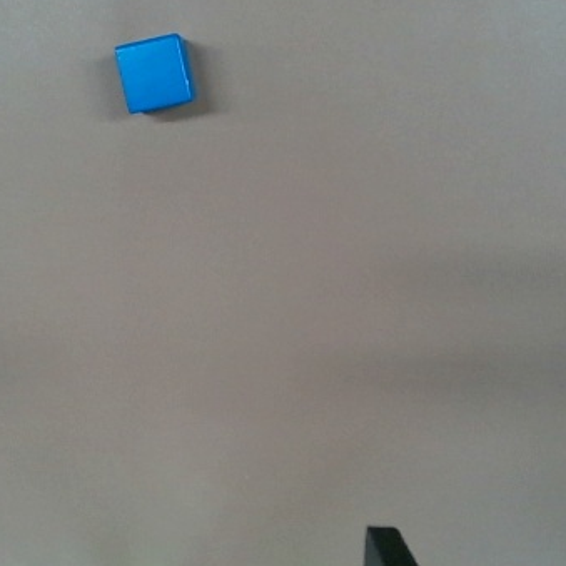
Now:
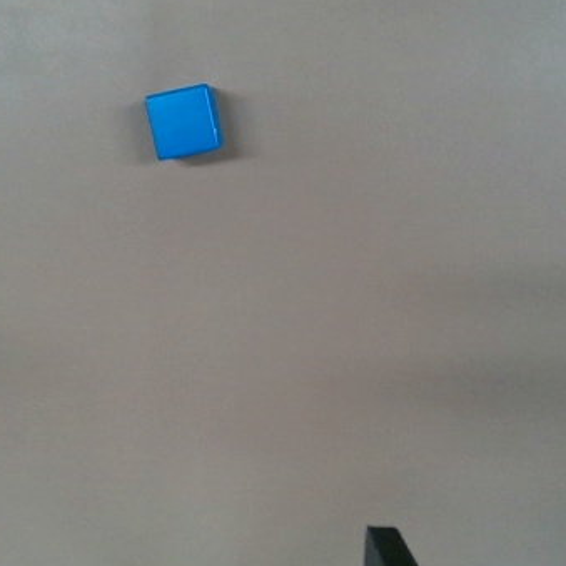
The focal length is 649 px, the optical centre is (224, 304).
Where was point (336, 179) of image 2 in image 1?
[311, 134]
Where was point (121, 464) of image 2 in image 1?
[96, 429]
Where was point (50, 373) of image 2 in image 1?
[23, 337]
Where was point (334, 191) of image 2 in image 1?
[310, 146]
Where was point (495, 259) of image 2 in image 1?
[471, 215]
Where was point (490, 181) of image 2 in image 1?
[466, 135]
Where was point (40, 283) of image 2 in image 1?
[11, 244]
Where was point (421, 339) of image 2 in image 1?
[398, 298]
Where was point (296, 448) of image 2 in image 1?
[273, 409]
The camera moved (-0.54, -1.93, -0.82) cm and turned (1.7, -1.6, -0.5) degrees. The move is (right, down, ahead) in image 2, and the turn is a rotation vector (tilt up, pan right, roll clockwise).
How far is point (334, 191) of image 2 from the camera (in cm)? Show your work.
Match in image 1: (310, 146)
Lens distortion: small
Without the rotation = (310, 146) rotated by (-1.7, 1.6, 0.5) degrees = (329, 166)
Parallax in y = 166 - 191 = -25 px
Pixels from centre = 166 - 304 = -138 px
Depth = (focal length × move down - pixels from centre × move ahead) / parallax = (649 × (-1.93) - (-138) × (-0.82)) / (-25) = (-1252.57 - 113.16) / (-25) = -1365.73 / (-25) = 54.6 cm
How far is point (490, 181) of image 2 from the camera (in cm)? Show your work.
Match in image 1: (466, 135)
Lens distortion: small
Without the rotation = (466, 135) rotated by (-1.7, 1.6, 0.5) degrees = (486, 156)
Parallax in y = 156 - 181 = -25 px
Pixels from centre = 156 - 304 = -148 px
Depth = (focal length × move down - pixels from centre × move ahead) / parallax = (649 × (-1.93) - (-148) × (-0.82)) / (-25) = (-1252.57 - 121.36) / (-25) = -1373.93 / (-25) = 55.0 cm
